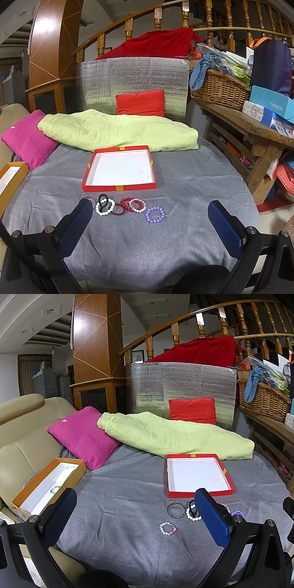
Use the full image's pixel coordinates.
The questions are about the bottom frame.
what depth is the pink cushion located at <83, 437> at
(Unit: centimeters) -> about 67.1 centimeters
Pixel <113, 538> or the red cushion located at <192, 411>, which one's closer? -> pixel <113, 538>
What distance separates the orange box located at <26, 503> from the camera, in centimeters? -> about 35.5 centimeters
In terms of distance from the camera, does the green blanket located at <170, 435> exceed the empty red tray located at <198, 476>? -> yep
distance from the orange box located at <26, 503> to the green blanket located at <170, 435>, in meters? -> about 0.780 meters
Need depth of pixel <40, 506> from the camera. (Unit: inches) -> about 14.5 inches
